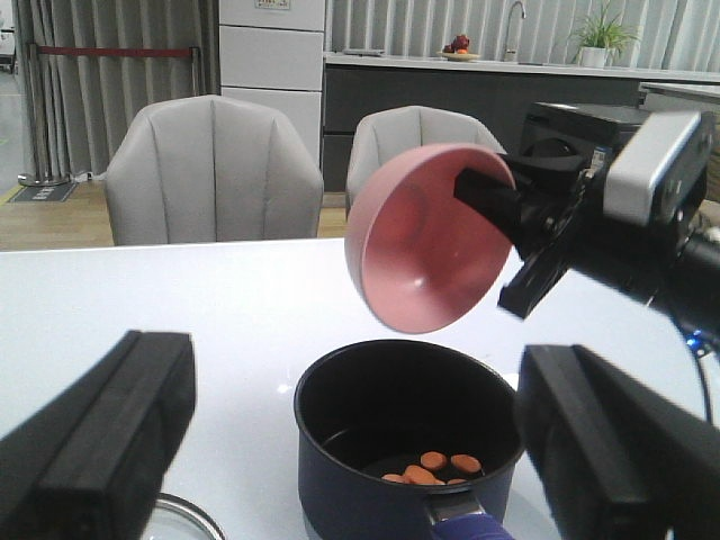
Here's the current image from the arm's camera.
Work out how far the spot at (545, 200) is from the camera's viewpoint. In inches, please. No need to be exact.
~14 in
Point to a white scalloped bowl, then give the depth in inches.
No white scalloped bowl in view, so I can't say.
Give the pixel coordinates of a pot.
(360, 494)
